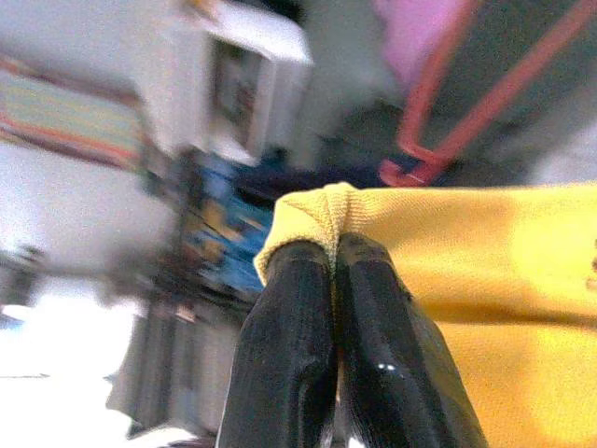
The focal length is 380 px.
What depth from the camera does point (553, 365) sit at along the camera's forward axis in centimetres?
9.6

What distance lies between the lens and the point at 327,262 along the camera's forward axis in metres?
0.080

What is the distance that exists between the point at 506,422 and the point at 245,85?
3.982 feet

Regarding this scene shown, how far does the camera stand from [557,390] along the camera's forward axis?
9.3cm

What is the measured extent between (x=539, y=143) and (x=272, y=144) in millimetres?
738

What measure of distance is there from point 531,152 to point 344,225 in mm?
1095

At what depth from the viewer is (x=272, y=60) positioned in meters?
1.062

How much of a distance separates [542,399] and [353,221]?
6.4 cm

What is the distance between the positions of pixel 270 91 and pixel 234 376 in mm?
1081

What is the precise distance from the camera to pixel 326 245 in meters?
0.087

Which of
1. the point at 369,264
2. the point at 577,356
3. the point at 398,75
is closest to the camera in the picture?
the point at 369,264

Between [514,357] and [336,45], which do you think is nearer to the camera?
[514,357]

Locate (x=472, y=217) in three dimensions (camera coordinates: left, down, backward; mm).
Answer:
(-51, -1, -111)

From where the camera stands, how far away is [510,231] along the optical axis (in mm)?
112

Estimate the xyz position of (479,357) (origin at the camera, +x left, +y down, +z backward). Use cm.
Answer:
(-4.6, 3.5, -9.7)

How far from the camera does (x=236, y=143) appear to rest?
3.932 feet

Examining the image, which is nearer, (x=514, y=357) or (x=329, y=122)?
(x=514, y=357)

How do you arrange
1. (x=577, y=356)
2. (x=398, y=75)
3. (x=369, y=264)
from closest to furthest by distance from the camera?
(x=369, y=264) → (x=577, y=356) → (x=398, y=75)

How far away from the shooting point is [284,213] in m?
0.096

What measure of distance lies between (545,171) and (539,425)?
1051mm

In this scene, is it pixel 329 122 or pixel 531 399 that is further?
pixel 329 122

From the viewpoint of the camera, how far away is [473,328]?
0.101 m

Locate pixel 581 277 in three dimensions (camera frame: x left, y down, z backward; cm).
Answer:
(-8.0, 1.6, -10.7)
